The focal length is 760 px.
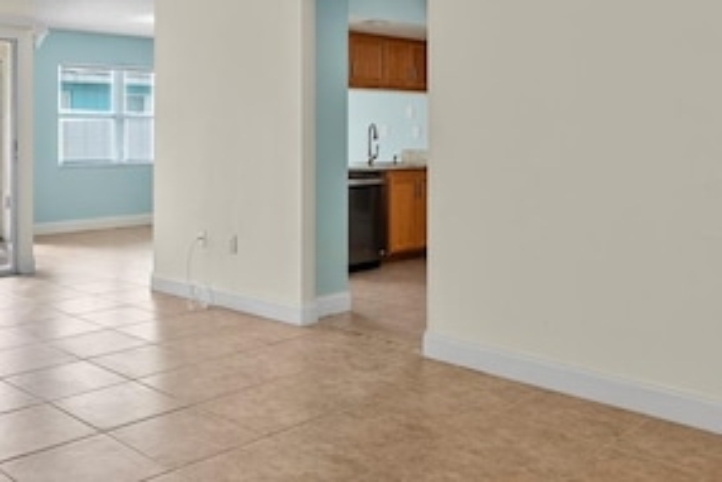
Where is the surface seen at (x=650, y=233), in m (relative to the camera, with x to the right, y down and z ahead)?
(1.29, -0.06, 3.79)

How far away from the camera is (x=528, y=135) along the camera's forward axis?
410 centimetres

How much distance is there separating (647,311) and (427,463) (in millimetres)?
1338

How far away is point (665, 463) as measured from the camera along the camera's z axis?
11.0 feet

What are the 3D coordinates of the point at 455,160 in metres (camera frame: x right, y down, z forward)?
(0.51, -0.47, 4.37)

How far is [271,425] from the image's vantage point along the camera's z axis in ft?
11.5

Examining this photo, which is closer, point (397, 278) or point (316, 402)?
point (316, 402)

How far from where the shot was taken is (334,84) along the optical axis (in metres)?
5.30

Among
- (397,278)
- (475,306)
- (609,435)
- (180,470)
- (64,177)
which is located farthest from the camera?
(64,177)

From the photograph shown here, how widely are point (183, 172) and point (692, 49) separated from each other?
145 inches

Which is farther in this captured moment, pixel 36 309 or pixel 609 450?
pixel 36 309

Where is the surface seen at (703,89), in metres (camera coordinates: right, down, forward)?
(1.47, -0.68, 3.57)

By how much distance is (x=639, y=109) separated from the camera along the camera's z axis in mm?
3744

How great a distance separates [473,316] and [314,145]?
1.57 m

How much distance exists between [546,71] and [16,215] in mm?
4915

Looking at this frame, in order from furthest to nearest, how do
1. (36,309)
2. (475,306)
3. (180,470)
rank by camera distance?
(36,309) > (475,306) > (180,470)

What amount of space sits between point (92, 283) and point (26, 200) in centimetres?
116

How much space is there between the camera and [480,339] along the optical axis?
14.5 feet

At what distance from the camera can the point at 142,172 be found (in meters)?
10.1

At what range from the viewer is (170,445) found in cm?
321

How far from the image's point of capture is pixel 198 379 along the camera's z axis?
13.3 ft

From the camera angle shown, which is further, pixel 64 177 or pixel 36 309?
pixel 64 177

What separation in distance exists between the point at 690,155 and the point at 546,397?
1.34m
